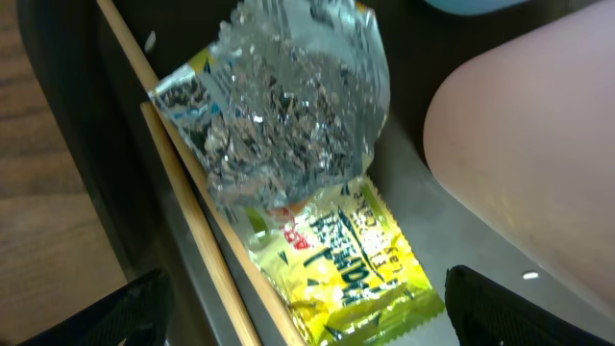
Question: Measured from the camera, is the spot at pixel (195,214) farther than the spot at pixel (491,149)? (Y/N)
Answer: Y

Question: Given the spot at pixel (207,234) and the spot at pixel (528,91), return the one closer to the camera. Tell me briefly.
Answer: The spot at pixel (528,91) is nearer.

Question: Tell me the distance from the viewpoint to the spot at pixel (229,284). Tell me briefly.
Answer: The spot at pixel (229,284) sits about 12.2 cm away.

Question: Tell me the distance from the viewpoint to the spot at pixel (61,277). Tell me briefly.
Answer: I'd estimate 12.2 cm.

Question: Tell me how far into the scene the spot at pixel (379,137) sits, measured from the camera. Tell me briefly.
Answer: About 12.1 cm.

